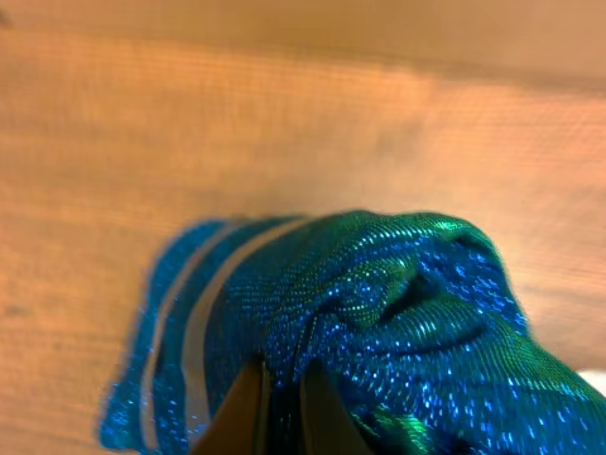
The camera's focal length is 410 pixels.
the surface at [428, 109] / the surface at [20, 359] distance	38.8 cm.
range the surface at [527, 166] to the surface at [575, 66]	7.9 cm.
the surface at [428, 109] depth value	34.7 cm.
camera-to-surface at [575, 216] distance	32.5 cm.
